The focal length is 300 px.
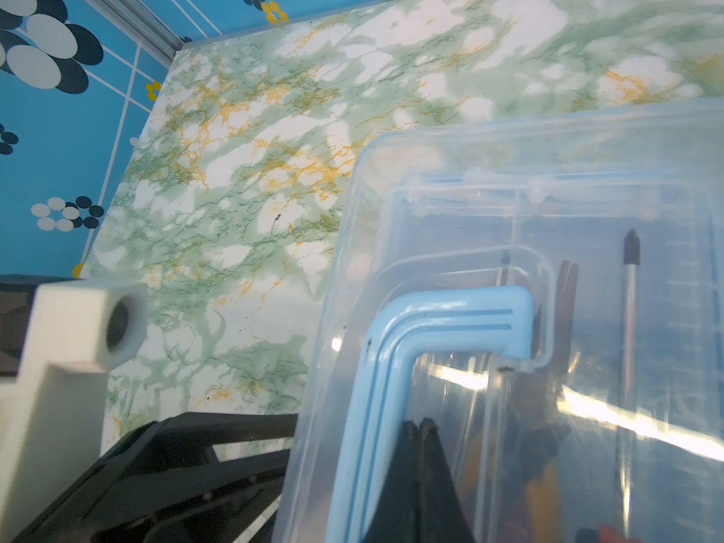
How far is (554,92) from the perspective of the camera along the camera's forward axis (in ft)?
0.712

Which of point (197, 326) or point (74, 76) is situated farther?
point (74, 76)

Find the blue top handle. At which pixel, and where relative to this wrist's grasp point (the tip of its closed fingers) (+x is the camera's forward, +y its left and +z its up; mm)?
(449, 324), offset (0, -13, 32)

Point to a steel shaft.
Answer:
[630, 302]

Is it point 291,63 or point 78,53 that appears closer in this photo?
point 291,63

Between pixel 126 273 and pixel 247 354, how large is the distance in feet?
0.770

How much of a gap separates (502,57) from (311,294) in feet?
0.856

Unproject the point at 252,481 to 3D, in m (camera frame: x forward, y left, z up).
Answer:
(0.138, 0.044, -0.082)

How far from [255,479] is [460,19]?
37.3 centimetres

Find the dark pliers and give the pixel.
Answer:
[567, 290]

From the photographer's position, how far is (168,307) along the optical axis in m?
0.375

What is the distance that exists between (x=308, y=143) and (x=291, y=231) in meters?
0.095

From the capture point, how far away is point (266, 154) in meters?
0.366

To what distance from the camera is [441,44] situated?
28.5cm

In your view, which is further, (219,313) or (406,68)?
(219,313)

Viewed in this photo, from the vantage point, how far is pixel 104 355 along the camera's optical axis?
0.136m

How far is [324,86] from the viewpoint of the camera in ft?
1.148

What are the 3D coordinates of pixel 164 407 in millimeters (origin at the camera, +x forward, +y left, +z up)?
(336, 187, -124)

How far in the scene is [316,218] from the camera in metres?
0.304

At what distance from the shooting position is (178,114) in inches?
18.96
